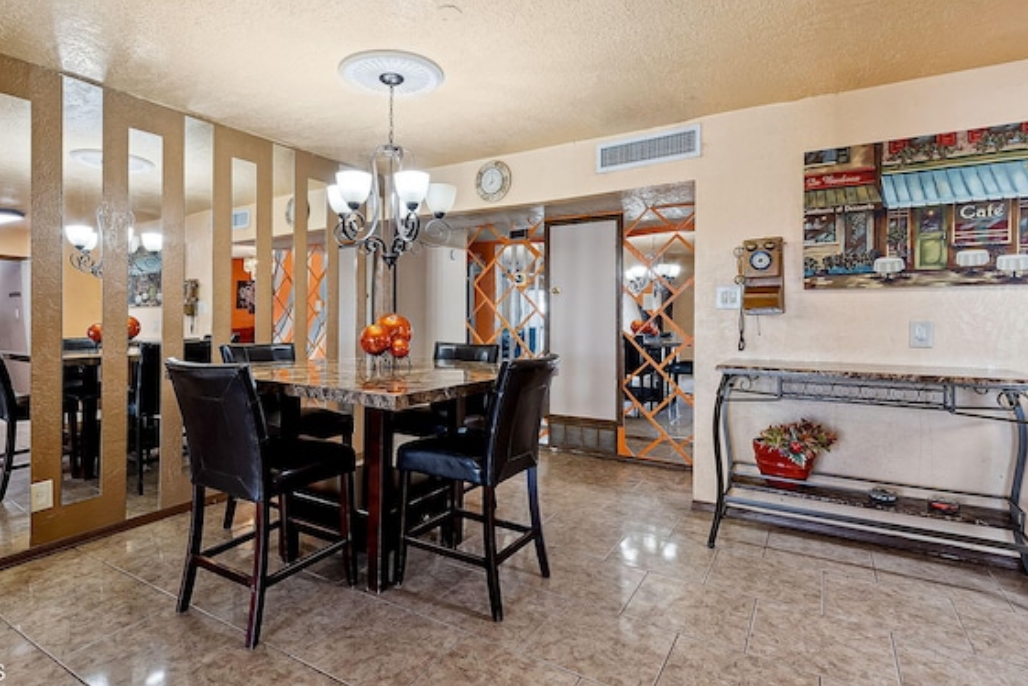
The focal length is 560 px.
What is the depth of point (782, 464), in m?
2.674
